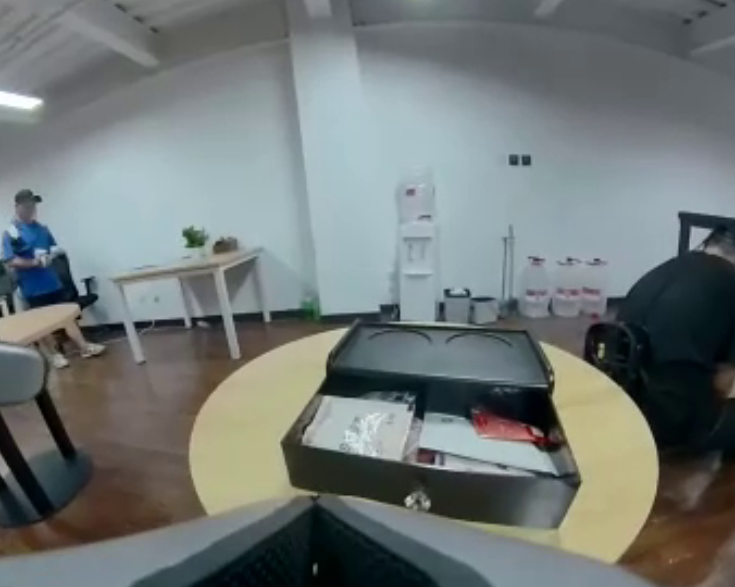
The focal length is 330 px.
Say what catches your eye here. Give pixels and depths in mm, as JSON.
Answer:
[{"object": "small knob", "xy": [416, 496], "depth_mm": 219}]

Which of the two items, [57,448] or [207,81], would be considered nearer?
[57,448]

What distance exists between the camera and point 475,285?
2.861 metres

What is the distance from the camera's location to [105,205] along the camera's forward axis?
2.717 m

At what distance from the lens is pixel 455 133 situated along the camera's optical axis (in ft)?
8.616

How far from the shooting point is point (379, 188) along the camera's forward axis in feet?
8.976

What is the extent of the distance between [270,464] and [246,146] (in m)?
2.953

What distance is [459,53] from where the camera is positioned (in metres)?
2.469

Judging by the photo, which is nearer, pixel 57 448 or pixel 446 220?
pixel 57 448

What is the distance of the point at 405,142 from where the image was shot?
265.1cm

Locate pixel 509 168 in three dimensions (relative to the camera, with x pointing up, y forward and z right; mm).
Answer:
(1046, 2669, 1194)

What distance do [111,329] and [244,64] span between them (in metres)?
3.115

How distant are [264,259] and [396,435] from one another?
285.5 centimetres

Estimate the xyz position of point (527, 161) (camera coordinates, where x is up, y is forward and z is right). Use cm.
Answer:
(111.0, 265.4, 134.8)

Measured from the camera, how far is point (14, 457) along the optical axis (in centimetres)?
67.0

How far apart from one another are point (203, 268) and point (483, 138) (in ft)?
7.868

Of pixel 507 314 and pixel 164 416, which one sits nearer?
pixel 164 416

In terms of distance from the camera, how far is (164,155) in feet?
8.682
